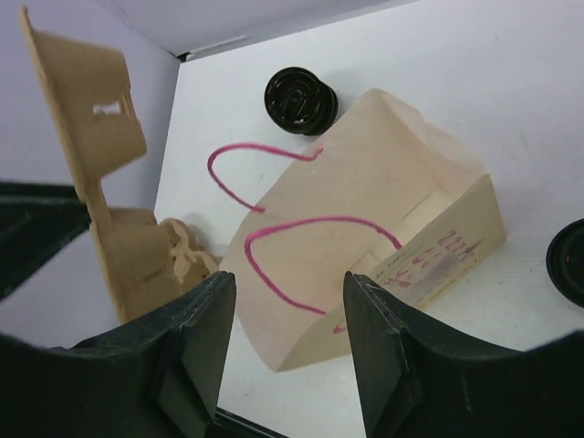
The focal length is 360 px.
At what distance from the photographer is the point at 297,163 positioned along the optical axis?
0.320 metres

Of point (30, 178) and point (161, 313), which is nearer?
point (161, 313)

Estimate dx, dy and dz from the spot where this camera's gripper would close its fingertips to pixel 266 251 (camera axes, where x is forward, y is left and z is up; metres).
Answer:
(0.193, 0.019, -0.013)

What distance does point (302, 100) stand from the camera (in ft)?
1.777

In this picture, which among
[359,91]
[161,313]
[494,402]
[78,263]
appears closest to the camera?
[494,402]

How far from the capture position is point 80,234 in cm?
21.6

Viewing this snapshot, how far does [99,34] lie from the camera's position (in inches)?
28.60

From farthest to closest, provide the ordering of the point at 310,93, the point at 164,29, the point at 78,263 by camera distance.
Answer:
the point at 164,29
the point at 78,263
the point at 310,93

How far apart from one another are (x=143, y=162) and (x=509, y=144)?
725 mm

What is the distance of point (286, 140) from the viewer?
0.650 meters

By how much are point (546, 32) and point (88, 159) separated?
558 mm

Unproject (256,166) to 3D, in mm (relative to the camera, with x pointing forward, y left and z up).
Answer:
(677, 63, 96)

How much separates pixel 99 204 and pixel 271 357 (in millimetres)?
166

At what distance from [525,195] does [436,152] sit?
0.244 metres

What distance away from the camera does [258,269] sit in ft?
1.050

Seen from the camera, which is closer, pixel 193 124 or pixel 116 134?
pixel 116 134

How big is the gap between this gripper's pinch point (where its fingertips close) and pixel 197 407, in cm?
6.8

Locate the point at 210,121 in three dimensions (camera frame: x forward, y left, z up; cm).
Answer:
(76.6, 17.0, 20.5)

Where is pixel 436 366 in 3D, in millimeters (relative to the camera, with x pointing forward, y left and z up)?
(60, -25, -25)

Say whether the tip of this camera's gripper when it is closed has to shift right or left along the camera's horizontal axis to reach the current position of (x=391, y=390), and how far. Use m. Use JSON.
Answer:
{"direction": "right", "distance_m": 0.027}

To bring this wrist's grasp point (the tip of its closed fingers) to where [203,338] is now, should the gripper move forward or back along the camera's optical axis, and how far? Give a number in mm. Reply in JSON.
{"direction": "back", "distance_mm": 52}

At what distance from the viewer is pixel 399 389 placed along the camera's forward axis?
8.0cm

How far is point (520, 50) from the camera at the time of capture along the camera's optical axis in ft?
1.556

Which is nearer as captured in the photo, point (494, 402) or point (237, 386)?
point (494, 402)

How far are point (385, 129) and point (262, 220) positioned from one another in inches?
5.56

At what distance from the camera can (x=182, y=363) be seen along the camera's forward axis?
7.9 cm

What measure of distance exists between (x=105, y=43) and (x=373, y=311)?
0.850 m
